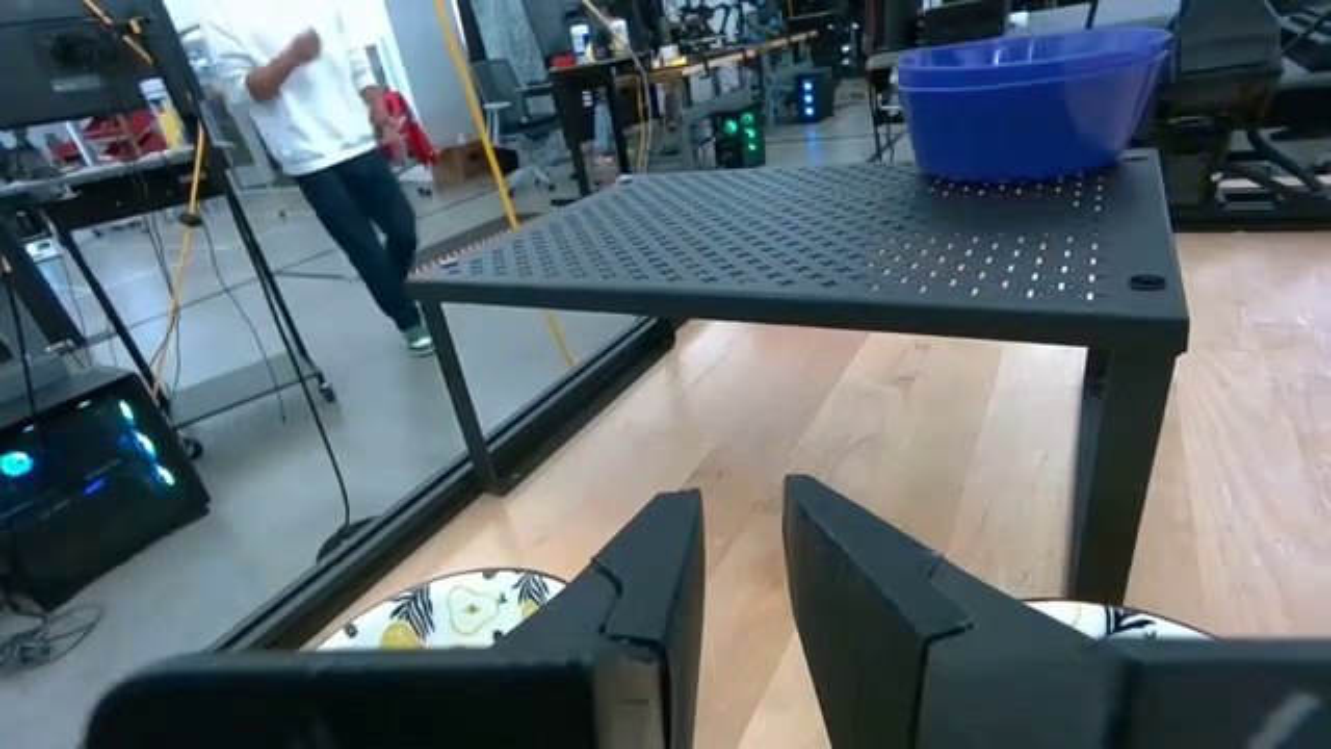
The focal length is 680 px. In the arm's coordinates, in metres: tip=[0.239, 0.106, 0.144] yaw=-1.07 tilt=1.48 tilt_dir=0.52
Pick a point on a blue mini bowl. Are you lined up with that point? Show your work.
Blue mini bowl: at (1032, 94)
Where the gripper would land if lowered straight down: below the picture
Offset right in the picture ≈ 0.137 m
Offset up in the picture ≈ 0.193 m
Picture right, in the arm's axes = (cos(yaw), sin(yaw)) = (cos(-1.07), sin(-1.07)) = (0.480, -0.877)
Picture up, in the arm's axes = (-sin(yaw), cos(yaw)) = (0.877, 0.480)
Move = offset right × picture right + offset up × picture up = 0.137 × (0.480, -0.877) + 0.193 × (0.877, 0.480) = (0.235, -0.028) m
Target = tip + move = (0.239, 0.106) + (0.235, -0.028) = (0.474, 0.078) m
Length of the move = √(0.235² + (-0.028)²) = 0.237 m
Lined up (within 0.02 m)? 0.237 ≥ 0.02, so no
